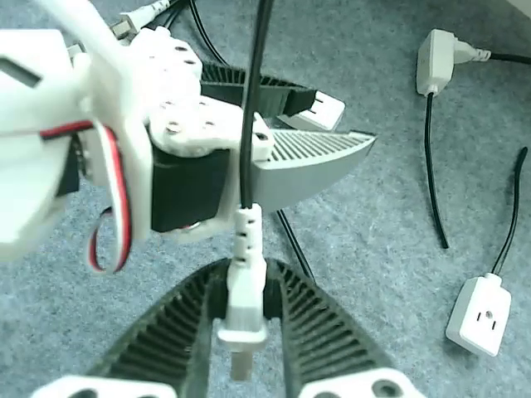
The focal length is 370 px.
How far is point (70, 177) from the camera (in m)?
0.105
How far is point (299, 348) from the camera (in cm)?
8.8
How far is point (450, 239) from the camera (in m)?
0.294
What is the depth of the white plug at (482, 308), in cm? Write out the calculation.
Physical size ≈ 5.7 cm
Edges: (468, 350), (494, 274)
Size in pixels = √((494 − 468)² + (350 − 274)²) = 80 px
Distance = focal length × physical size ÷ size in pixels = 370 × 5.7 ÷ 80 = 26.4 cm
